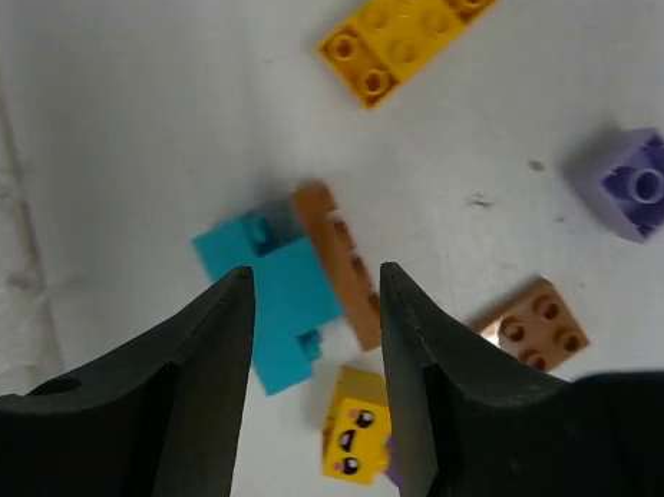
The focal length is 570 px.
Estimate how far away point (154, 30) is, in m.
0.221
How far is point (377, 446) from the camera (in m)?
0.207
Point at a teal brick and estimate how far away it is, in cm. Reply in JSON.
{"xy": [278, 294], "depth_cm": 20.1}
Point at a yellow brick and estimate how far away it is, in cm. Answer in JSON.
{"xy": [406, 20], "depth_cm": 20.5}
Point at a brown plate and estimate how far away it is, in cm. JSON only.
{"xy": [342, 265], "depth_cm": 20.0}
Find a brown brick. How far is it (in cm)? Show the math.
Pixel: (538, 321)
Opposite edges: (506, 297), (554, 369)
Span in the image = sqrt((554 - 506)^2 + (369 - 297)^2) = 87 px
Real span ≈ 3.4 cm
Depth = focal length * real span / span in the image = 570 * 3.4 / 87 = 22.3 cm
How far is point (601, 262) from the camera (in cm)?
23.5
